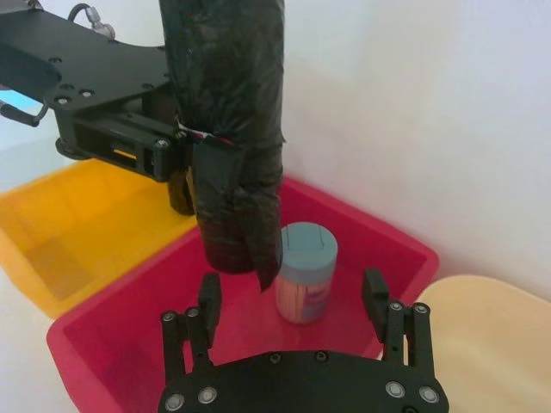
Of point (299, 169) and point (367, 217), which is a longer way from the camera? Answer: Point (299, 169)
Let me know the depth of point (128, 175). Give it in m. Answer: 0.406 metres
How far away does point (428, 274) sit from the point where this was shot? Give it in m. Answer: 0.258 metres
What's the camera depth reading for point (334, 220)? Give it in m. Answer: 0.317 metres
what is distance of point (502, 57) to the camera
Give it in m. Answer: 0.189 metres
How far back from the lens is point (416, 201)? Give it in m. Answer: 0.276 metres
